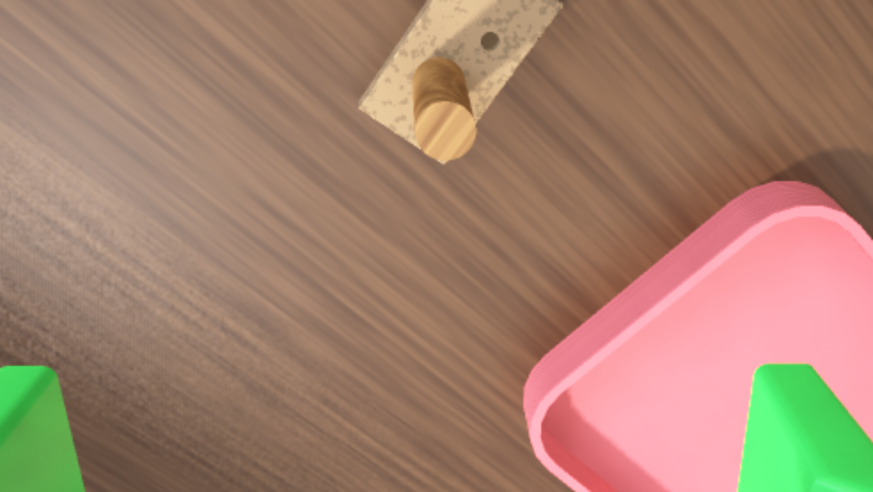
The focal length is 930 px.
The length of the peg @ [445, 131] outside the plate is 5.1 cm.
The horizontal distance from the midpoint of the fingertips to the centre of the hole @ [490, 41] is 3.3 cm.
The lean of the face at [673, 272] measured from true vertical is 0 degrees.
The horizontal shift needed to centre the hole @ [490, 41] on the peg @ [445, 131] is 2.4 cm.
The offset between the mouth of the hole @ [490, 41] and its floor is 0.4 cm.
